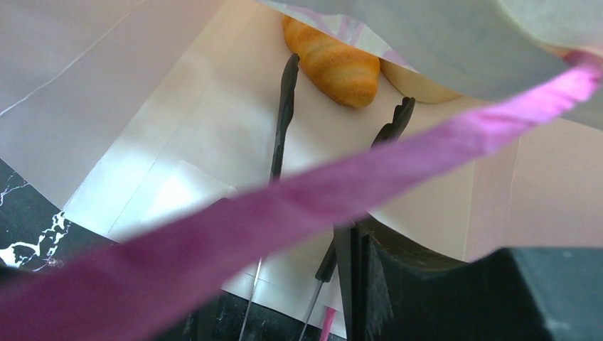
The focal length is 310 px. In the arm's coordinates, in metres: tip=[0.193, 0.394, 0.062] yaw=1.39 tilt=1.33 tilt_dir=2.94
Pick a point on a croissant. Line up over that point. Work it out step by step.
Croissant: at (340, 67)
Going straight down, the gripper lands at: (282, 232)
Offset right in the picture: about 0.037 m
Offset up in the picture: about 0.108 m
Picture right, in the arm's axes = (cos(yaw), sin(yaw)) = (cos(1.39), sin(1.39)) = (0.180, 0.984)
Picture up, in the arm's axes = (-sin(yaw), cos(yaw)) = (-0.984, 0.180)
Move = offset right * picture right + offset up * picture up = 0.037 * (0.180, 0.984) + 0.108 * (-0.984, 0.180) = (-0.100, 0.056) m
Target = tip + move = (0.193, 0.394) + (-0.100, 0.056) = (0.093, 0.450) m
Distance to move = sqrt((-0.100)^2 + 0.056^2) = 0.115 m
Lined up before the move (within 0.02 m)? 0.115 >= 0.02, so no
